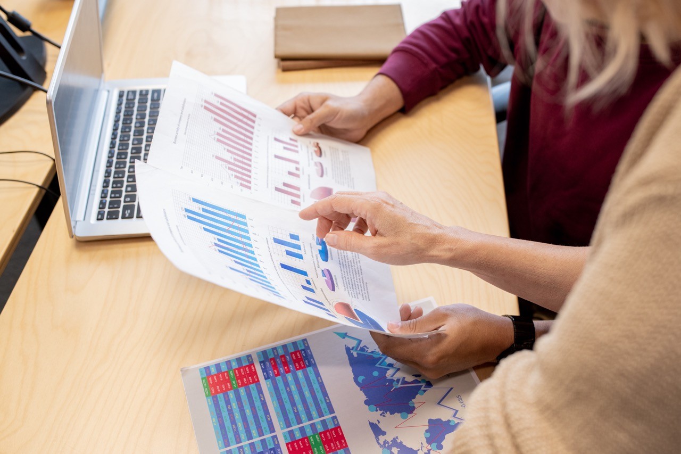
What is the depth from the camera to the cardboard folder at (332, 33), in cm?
117.0
